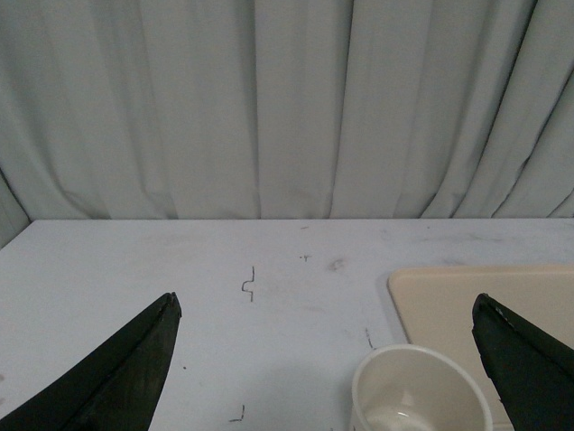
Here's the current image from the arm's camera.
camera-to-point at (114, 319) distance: 43.1 cm
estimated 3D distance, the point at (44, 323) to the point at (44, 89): 31.0 cm
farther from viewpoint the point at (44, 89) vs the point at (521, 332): The point at (44, 89)
